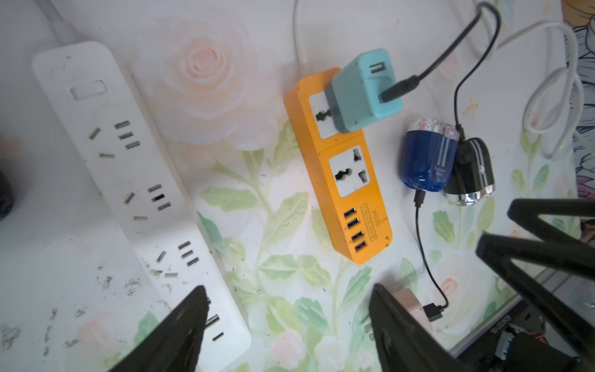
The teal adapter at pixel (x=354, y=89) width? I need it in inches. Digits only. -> 2.0
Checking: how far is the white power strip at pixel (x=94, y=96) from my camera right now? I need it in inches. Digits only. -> 4.9
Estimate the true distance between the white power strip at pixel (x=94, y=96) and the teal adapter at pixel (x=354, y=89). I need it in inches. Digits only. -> 6.4
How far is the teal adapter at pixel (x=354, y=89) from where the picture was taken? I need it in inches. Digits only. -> 5.5
